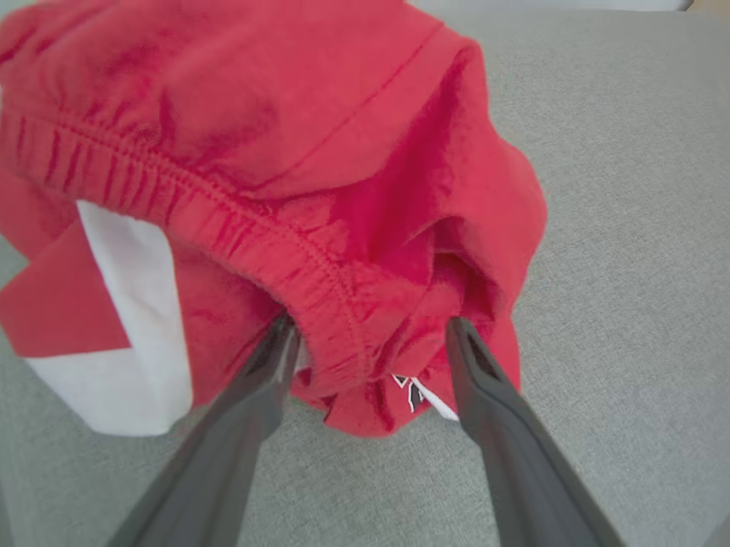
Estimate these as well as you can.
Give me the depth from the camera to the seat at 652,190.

25.5 cm.

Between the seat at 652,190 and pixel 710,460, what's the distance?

17.9 cm.

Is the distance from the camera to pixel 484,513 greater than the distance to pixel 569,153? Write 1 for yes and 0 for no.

0

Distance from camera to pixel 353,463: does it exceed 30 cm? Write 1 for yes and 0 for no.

0

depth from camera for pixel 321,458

15.6 cm.

